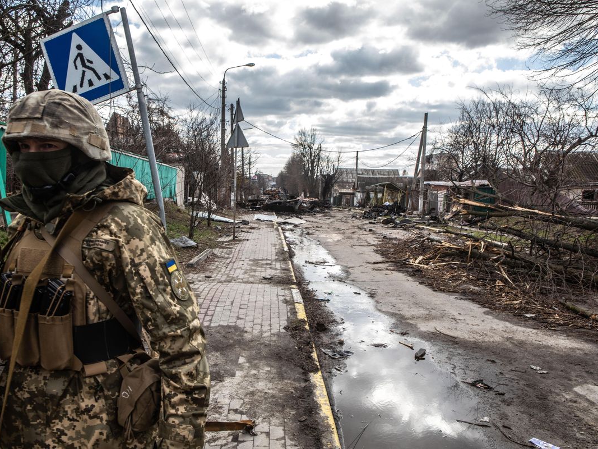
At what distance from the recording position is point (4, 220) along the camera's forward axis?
7.59 meters

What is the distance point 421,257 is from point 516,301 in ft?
12.1

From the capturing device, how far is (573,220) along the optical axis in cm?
808

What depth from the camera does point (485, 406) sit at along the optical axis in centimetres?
377

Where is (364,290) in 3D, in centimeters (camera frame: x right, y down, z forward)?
(121, 122, 808)

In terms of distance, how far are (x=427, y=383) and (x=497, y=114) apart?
2374 cm

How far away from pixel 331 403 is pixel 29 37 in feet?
29.7

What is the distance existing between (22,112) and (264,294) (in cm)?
569

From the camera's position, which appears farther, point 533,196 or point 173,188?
point 173,188

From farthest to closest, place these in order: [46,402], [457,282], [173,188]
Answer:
[173,188], [457,282], [46,402]

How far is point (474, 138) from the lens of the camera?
96.6 ft

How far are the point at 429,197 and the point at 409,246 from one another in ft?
64.1

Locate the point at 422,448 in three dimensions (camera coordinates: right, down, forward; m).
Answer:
(0.89, 1.60, 3.13)

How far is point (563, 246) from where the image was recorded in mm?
8250

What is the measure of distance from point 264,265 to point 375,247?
5.38 metres

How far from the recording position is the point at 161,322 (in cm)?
139

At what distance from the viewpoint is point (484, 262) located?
920 cm

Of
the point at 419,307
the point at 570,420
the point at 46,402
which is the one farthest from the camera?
the point at 419,307

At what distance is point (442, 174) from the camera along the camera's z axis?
35.3 m

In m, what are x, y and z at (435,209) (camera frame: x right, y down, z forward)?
(9.09, -0.99, 29.12)

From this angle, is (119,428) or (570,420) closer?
(119,428)

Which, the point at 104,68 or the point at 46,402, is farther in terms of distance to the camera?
the point at 104,68

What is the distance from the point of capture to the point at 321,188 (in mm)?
65643
